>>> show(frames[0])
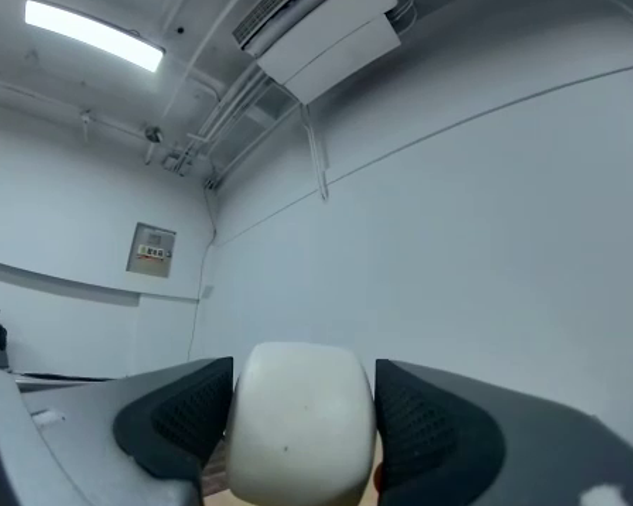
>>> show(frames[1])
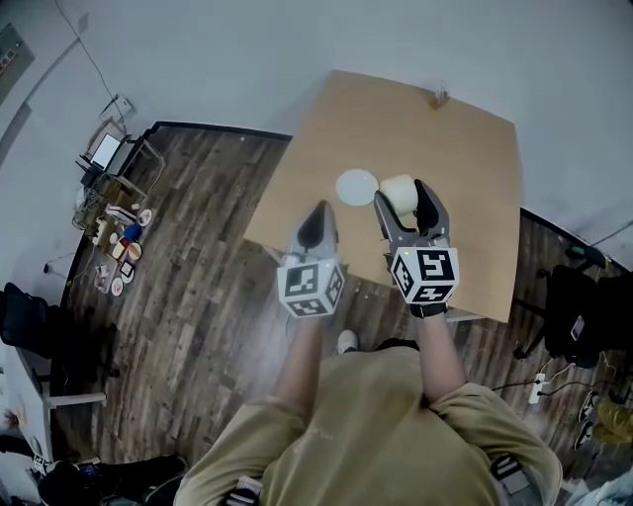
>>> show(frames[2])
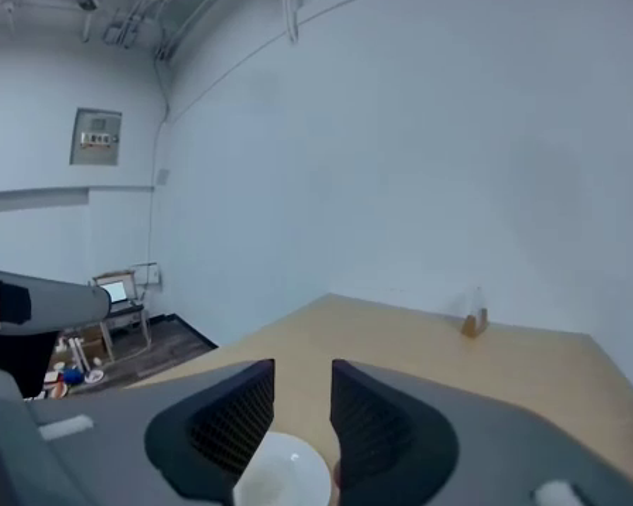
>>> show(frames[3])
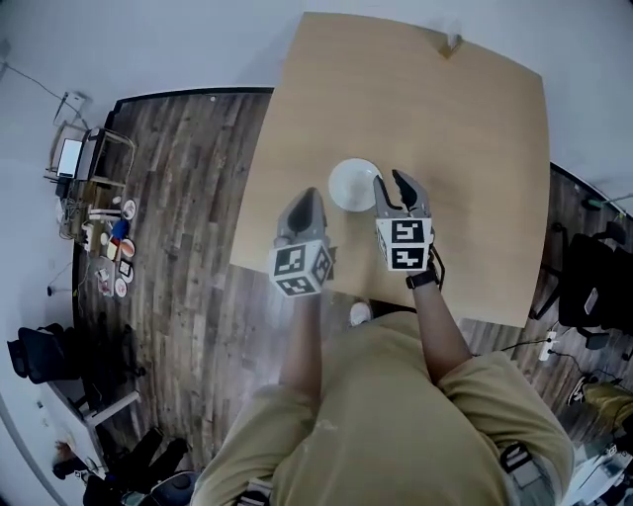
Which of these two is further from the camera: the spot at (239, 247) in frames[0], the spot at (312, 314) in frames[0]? the spot at (239, 247) in frames[0]
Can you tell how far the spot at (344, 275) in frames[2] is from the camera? about 0.83 meters
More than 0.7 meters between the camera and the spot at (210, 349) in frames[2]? yes
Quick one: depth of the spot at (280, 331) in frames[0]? about 1.33 meters
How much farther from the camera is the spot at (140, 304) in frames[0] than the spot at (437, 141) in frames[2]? 1.06 meters
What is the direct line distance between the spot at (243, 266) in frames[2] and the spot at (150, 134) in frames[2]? about 1.71 meters
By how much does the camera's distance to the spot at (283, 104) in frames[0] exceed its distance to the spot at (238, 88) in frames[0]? about 0.39 meters
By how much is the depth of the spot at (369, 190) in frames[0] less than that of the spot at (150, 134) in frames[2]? 0.40 meters
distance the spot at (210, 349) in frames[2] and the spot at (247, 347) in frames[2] about 1.27 meters
